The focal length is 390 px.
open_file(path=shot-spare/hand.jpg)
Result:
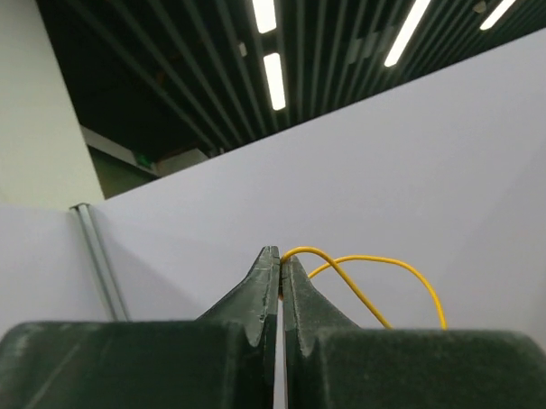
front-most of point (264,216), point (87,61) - point (264,216)
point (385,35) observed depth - 3.59 m
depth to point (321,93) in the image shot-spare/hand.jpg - 4.11 m
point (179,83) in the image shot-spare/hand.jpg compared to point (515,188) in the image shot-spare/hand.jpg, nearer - point (515,188) in the image shot-spare/hand.jpg
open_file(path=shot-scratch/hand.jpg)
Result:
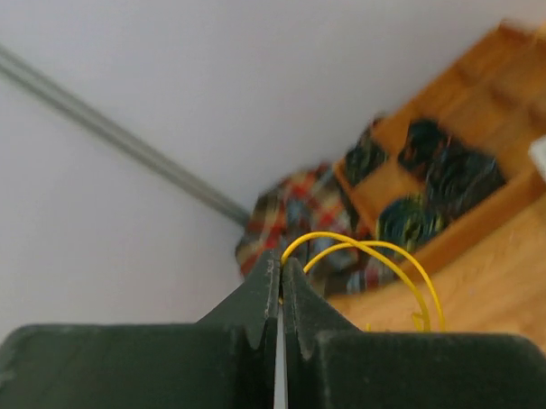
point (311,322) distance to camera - 0.08 m
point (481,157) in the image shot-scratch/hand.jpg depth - 0.47 m
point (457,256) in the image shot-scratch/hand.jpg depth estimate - 0.50 m
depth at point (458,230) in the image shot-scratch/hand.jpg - 0.46 m
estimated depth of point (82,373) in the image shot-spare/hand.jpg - 0.03 m
